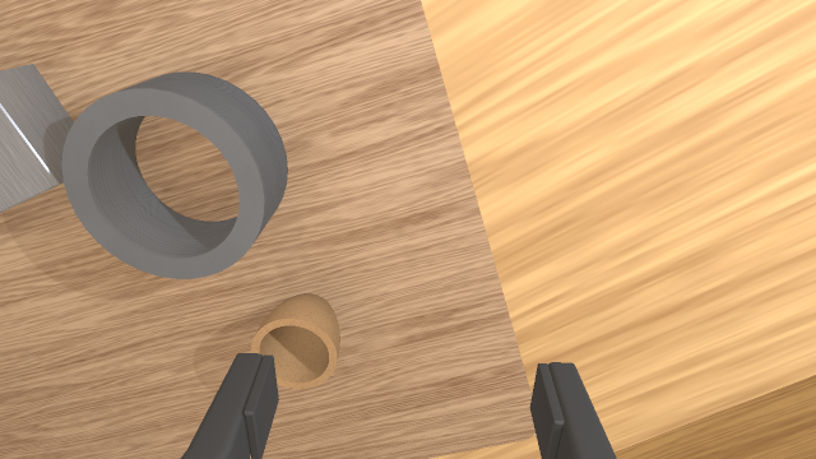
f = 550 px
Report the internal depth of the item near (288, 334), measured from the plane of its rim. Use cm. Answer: 4.0
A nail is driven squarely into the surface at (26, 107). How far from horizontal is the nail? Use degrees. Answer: 0
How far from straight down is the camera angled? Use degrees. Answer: 25
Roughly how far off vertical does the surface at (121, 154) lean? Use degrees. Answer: 0
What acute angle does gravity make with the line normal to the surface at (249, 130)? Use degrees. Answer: 90
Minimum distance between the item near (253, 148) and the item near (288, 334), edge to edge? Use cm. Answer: 4.1
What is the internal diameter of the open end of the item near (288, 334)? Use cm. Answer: 4.1
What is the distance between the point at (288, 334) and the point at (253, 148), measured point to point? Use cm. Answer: 13.7
